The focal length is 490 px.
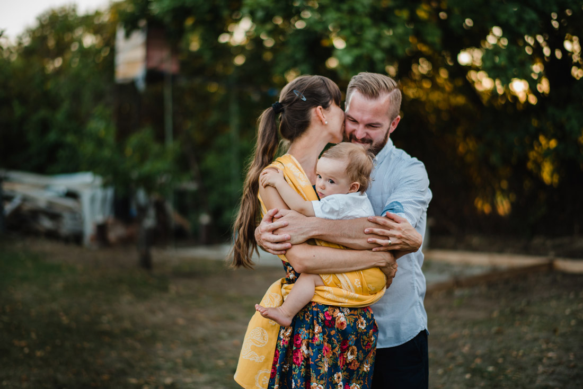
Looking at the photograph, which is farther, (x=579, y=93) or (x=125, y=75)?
(x=125, y=75)

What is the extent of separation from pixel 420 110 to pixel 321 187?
8012 mm

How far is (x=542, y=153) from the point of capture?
6.18 m

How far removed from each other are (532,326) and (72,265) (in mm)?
6979

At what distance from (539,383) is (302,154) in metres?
3.09

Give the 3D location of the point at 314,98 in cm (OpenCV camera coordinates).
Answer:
(10, -40, 206)

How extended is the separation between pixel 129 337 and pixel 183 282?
8.73 feet

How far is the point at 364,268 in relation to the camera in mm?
1842

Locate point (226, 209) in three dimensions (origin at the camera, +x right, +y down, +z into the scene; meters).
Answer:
(-1.68, 0.39, 12.68)

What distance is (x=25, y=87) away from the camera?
13445 mm

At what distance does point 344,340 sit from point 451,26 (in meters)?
5.31

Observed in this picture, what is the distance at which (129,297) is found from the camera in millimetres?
6836

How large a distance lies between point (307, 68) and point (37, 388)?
4924 mm

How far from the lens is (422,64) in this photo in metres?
8.23

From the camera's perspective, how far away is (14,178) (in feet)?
37.1

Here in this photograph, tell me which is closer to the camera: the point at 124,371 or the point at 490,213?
the point at 124,371

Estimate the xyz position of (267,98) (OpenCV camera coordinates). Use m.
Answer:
(-0.52, -2.14, 10.95)

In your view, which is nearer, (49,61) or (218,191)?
(218,191)

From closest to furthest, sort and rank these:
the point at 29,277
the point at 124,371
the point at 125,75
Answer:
the point at 124,371 → the point at 29,277 → the point at 125,75

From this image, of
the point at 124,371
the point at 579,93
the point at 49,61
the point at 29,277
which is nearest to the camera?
the point at 124,371

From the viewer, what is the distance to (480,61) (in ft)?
18.6

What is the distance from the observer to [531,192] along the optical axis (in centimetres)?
826

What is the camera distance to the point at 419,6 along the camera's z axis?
623 centimetres
